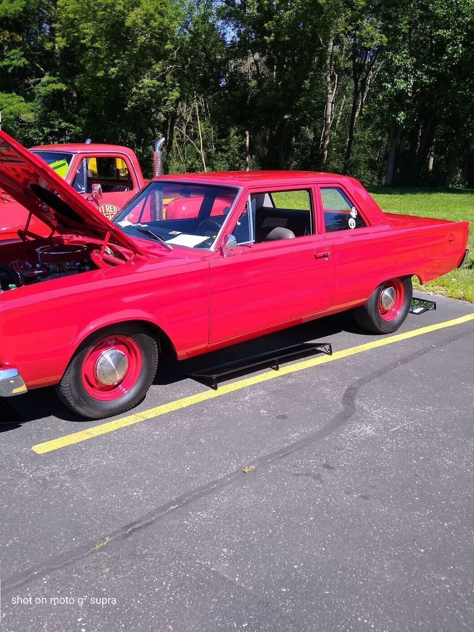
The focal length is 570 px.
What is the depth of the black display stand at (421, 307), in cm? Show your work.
Edges: (410, 304), (436, 309)
Real size ≈ 29.6 cm
Size in pixels = sqrt((436 - 410)^2 + (309 - 304)^2) = 26 px
Distance = focal length * real size / size in pixels = 570 * 29.6 / 26 = 648.9 cm
